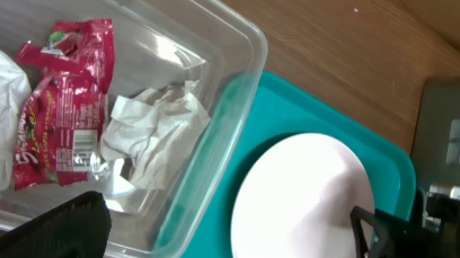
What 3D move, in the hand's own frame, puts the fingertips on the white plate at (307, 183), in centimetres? right: 2.6, down: 21.2, forward: 25.0
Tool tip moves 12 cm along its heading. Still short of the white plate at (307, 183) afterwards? yep
